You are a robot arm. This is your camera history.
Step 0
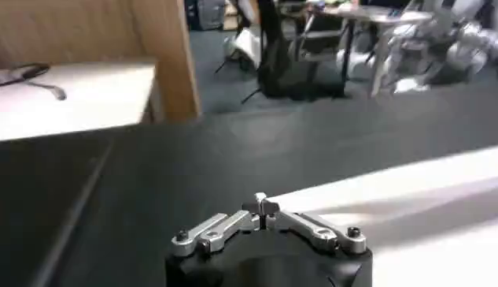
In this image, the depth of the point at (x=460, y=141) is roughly 44.0 cm.
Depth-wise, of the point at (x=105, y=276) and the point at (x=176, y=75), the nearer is the point at (x=105, y=276).
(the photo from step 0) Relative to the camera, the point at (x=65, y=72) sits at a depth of 94.4 cm.
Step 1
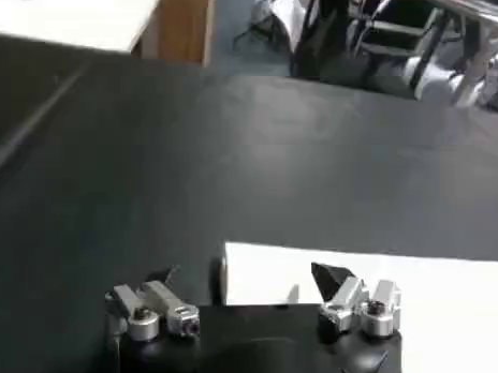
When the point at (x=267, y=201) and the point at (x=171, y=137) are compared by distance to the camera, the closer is the point at (x=267, y=201).
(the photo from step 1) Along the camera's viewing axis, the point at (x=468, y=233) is 33.0 cm out.
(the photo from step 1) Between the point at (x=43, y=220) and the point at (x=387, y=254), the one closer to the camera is the point at (x=43, y=220).
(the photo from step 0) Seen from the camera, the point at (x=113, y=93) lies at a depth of 73.7 cm.
